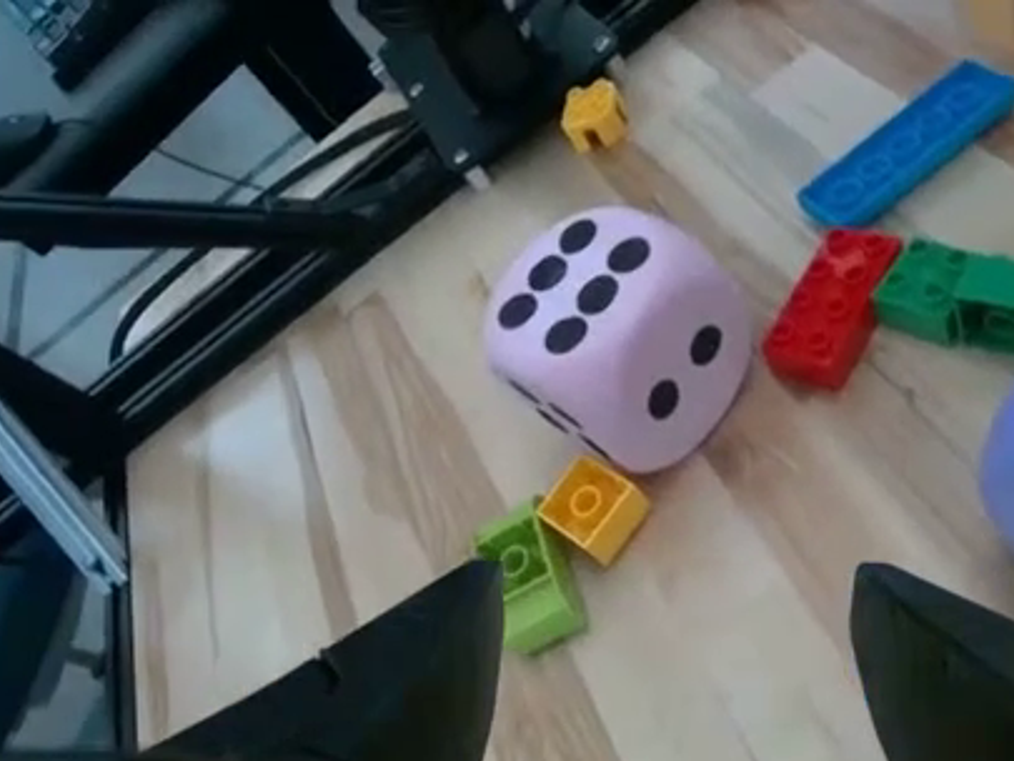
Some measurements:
1. If the green block located at (1000,286) is towed to the right on screen, is it being pulled toward the pink die located at (624,339)?
no
2. From the camera's perspective, is 'to the right of the pink die located at (624,339)' a wrong description of where the red block located at (829,306) is?
no
3. If a crop mistakenly cut the long blue block located at (912,143) out of the photo, which half was removed, left or right?
right
4. Sweeping your gaze down the frame from its upper edge, which would you notice first, the pink die located at (624,339) or the long blue block located at (912,143)?
the long blue block
